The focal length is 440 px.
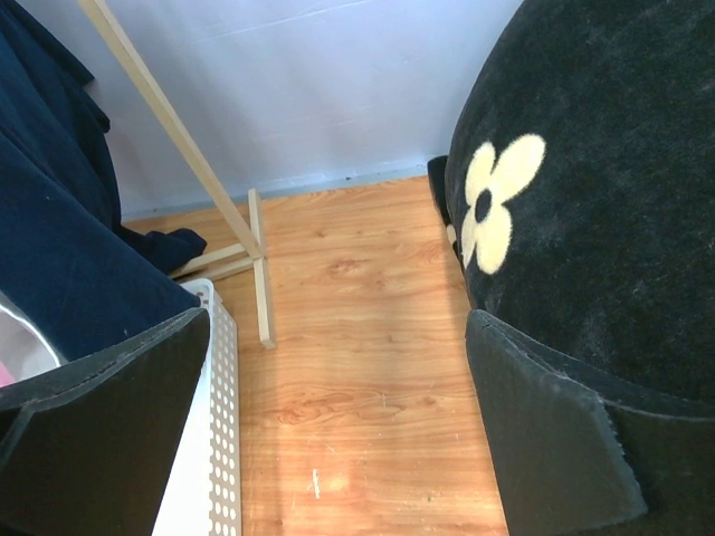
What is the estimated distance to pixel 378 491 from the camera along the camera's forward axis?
0.398 metres

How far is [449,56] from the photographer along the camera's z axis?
533 millimetres

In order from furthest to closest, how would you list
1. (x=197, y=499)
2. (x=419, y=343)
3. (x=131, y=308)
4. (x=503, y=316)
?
(x=419, y=343), (x=197, y=499), (x=503, y=316), (x=131, y=308)

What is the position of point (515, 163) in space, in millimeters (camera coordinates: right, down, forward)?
(105, -66, 282)

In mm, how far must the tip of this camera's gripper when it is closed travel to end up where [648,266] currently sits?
134

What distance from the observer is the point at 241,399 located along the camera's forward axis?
485 millimetres

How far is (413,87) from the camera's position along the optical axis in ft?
1.862

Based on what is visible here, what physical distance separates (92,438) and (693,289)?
0.197 metres

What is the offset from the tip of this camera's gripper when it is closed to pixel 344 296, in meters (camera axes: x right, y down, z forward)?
(-0.005, 0.019, 0.389)

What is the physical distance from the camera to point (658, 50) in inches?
8.67

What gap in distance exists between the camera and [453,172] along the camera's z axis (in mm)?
410

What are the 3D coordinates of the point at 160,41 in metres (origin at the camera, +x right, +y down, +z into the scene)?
(-0.239, -0.275, 0.529)

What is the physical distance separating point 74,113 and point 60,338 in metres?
0.412

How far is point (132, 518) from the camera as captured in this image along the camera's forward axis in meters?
0.101

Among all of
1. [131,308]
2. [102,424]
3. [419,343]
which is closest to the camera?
[102,424]

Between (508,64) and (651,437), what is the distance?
13.29 inches

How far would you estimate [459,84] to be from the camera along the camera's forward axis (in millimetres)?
561

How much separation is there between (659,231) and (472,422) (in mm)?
289

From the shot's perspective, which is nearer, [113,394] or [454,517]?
[113,394]

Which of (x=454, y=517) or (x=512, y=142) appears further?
(x=454, y=517)

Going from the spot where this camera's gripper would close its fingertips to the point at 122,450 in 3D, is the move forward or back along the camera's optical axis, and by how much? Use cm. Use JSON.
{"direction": "back", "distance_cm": 5.3}

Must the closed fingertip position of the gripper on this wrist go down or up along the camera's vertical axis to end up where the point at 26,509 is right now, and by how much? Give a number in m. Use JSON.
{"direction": "down", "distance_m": 0.020}

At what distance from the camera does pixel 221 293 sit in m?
0.586

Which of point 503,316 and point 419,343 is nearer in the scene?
point 503,316

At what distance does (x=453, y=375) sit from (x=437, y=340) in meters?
0.044

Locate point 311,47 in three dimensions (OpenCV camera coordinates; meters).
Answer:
(-0.053, -0.267, 0.529)

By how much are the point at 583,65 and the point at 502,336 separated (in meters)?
0.219
